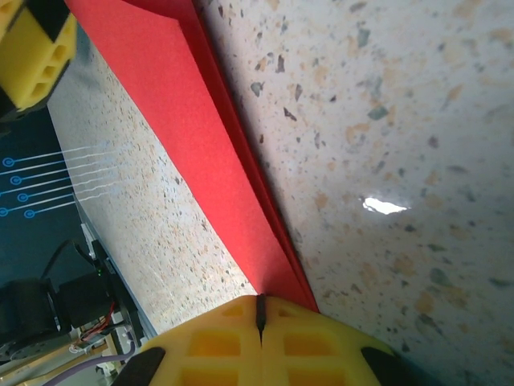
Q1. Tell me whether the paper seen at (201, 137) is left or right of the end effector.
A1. left

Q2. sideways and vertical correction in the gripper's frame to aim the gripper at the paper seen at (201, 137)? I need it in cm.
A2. 1.8 left / 4.6 up

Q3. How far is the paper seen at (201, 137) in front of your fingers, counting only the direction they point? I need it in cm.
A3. 2.4

